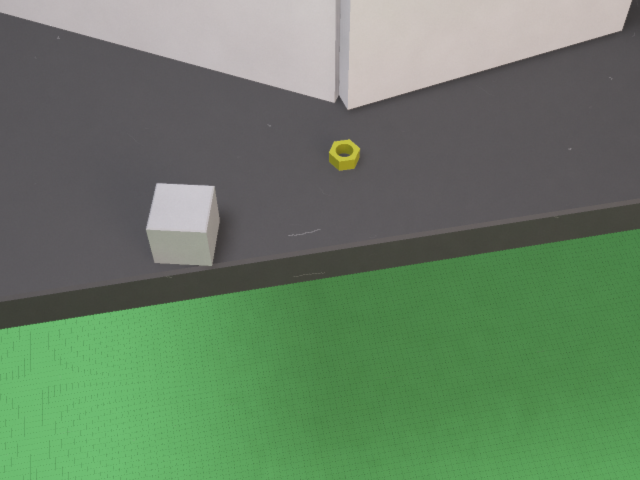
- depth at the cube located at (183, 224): 0.475 metres
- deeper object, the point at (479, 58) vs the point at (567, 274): The point at (567, 274)
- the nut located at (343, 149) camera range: 0.544 metres
